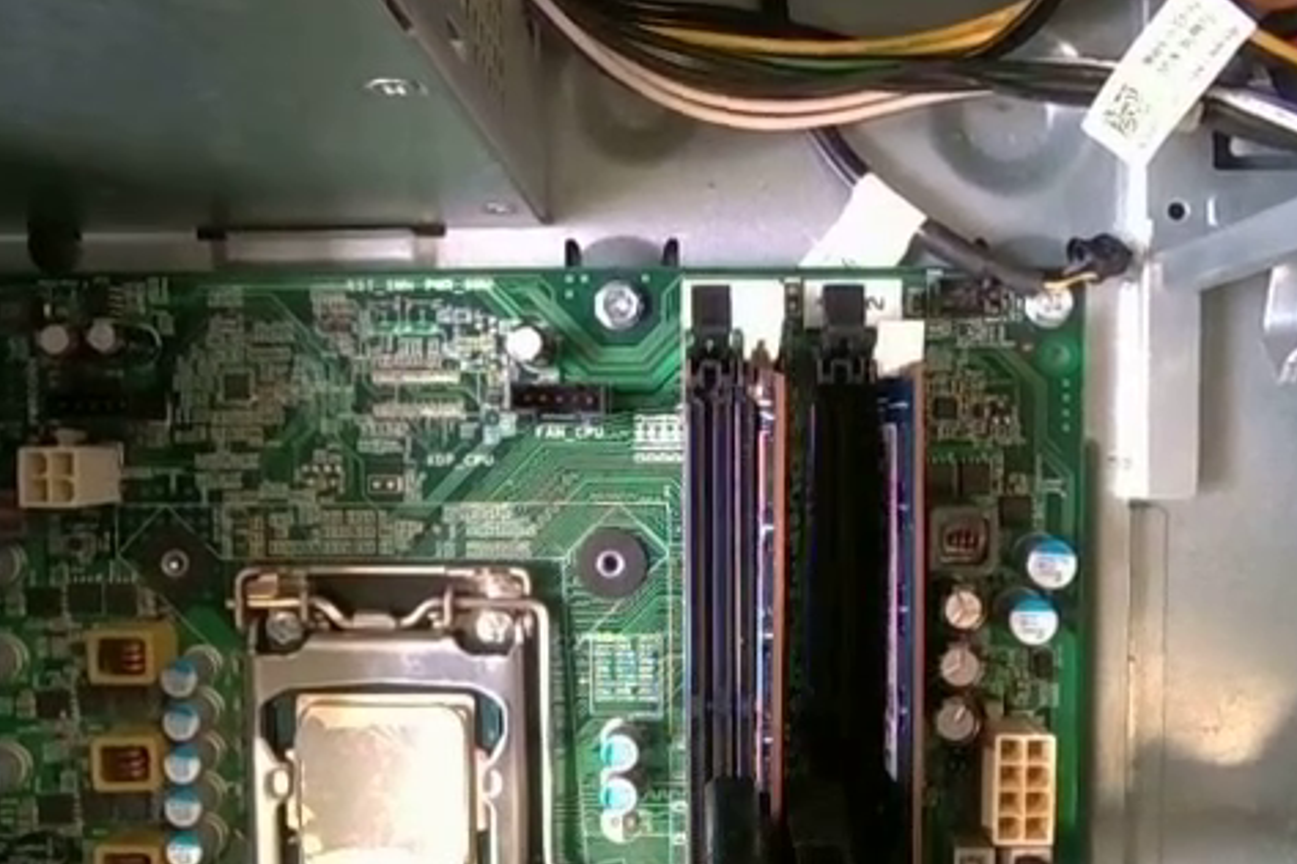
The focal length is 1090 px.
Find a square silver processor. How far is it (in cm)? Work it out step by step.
Location: (385, 805)
Endpoints: (294, 788), (475, 788)
Apparent size = 475 - 294 = 181 px
Actual size: about 3.0 cm
Distance from the camera = focal length * actual size / apparent size = 1090 * 3.0 / 181 = 18.1 cm
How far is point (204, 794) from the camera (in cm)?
18.4
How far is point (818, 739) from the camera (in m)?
0.161
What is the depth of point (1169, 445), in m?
0.188
